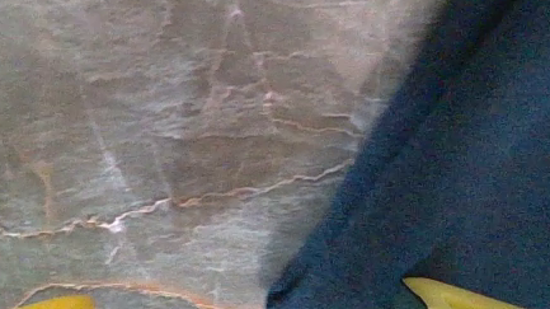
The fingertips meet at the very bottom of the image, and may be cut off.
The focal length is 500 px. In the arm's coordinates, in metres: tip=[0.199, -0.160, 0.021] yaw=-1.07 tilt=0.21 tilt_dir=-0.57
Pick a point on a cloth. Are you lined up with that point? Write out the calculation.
Cloth: at (498, 181)
Going straight down, the gripper lands at: (231, 266)
Gap right in the image ~ 0.055 m
Gap up in the image ~ 0.017 m
Image right, in the arm's axes = (cos(yaw), sin(yaw)) = (cos(-1.07), sin(-1.07)) = (0.480, -0.877)
Image up, in the arm's axes = (-sin(yaw), cos(yaw)) = (0.877, 0.480)
Move = gap right * image right + gap up * image up = 0.055 * (0.480, -0.877) + 0.017 * (0.877, 0.480) = (0.041, -0.040) m
Goal = tip + move = (0.199, -0.160) + (0.041, -0.040) = (0.240, -0.200) m
Length of the move = sqrt(0.041**2 + (-0.040)**2) = 0.057 m
Lined up (within 0.02 m)? 0.057 >= 0.02, so no
